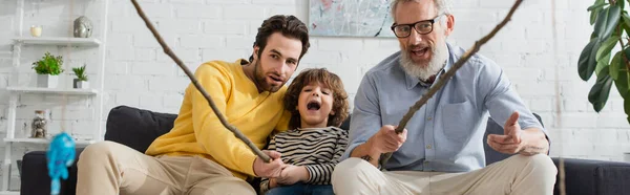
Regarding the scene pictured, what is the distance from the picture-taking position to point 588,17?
327cm

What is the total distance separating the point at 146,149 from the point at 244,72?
42 centimetres

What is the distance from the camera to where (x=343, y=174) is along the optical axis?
1.21 m

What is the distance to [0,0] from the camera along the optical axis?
135 inches

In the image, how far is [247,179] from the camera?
1761mm

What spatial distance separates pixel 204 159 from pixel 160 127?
1.24 ft

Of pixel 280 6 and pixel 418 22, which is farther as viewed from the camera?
pixel 280 6

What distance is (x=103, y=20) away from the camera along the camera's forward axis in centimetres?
336

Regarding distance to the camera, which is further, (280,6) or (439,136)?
(280,6)

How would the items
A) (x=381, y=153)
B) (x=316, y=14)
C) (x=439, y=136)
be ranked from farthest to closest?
(x=316, y=14) > (x=439, y=136) > (x=381, y=153)

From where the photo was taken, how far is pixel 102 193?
126 centimetres

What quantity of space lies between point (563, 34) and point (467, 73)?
203cm

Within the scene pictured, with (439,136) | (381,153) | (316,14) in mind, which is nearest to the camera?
(381,153)

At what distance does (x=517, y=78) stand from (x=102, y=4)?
2296mm

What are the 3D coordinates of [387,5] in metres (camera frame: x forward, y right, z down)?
(3.28, 0.39, -0.49)

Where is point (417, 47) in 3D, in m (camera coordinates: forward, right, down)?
(1.50, 0.25, -0.12)

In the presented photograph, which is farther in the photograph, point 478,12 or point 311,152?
point 478,12

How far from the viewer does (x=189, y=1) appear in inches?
130

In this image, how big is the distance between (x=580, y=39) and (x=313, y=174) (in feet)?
7.43

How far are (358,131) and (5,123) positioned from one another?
2573 mm

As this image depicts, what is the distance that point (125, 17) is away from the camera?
131 inches

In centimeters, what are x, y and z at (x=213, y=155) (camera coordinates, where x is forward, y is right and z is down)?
(167, -28, 16)

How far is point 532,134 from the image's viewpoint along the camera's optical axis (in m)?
1.28
